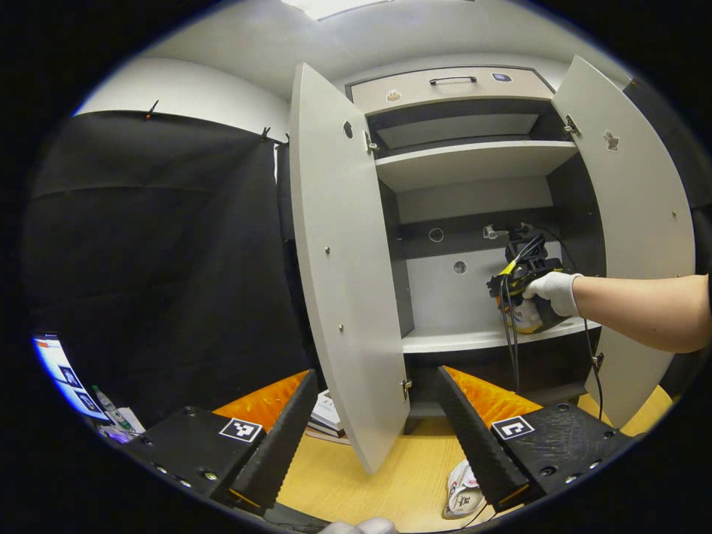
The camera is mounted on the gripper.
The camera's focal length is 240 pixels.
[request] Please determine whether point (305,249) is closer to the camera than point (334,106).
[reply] yes
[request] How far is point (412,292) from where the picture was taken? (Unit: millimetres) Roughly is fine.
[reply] approx. 648 mm
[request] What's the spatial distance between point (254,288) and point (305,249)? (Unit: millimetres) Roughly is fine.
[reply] approx. 771 mm
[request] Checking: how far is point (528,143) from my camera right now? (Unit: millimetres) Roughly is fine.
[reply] approx. 324 mm
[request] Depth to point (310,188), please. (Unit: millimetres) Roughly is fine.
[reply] approx. 239 mm
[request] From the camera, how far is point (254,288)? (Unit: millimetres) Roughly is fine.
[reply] approx. 898 mm
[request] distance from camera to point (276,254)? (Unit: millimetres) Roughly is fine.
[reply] approx. 1005 mm
